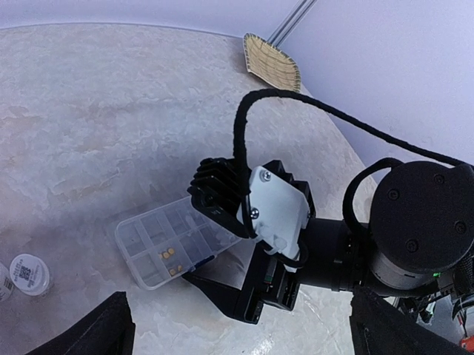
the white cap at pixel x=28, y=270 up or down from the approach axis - down
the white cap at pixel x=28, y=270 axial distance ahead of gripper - 26 mm
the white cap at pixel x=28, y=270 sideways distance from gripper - left: 140 mm
